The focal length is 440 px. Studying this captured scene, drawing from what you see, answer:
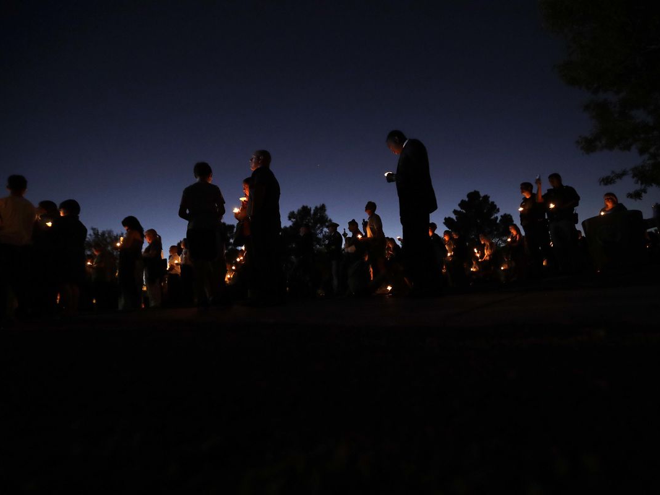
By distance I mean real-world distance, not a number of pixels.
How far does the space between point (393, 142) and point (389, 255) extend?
440 centimetres

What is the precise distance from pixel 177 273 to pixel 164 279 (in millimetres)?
1007

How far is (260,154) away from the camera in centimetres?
589

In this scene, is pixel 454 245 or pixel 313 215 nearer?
pixel 454 245

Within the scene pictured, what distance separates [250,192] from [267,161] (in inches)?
20.3

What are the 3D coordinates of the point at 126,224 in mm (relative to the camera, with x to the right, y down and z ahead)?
(-3731, -415, 8106)

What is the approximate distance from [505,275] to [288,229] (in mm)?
43040

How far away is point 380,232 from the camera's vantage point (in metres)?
8.28

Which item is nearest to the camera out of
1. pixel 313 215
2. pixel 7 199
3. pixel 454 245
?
pixel 7 199

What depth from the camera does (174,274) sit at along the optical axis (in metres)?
12.0

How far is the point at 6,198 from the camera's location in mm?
5550

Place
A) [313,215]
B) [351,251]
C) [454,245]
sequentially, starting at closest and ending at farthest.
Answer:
[351,251]
[454,245]
[313,215]

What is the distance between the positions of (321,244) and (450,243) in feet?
133

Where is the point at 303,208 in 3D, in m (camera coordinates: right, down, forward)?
(-3.46, -5.06, 57.16)

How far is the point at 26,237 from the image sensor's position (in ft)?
18.6

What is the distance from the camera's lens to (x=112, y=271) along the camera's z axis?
10.4 m

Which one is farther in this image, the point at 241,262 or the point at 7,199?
the point at 241,262

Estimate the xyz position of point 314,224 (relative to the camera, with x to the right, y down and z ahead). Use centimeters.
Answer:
(-197, -290, 5609)

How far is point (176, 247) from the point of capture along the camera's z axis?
40.6 ft

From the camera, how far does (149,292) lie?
34.0 feet

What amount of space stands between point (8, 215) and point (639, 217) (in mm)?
11481

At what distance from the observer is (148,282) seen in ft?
32.7

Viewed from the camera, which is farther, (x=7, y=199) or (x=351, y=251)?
(x=351, y=251)
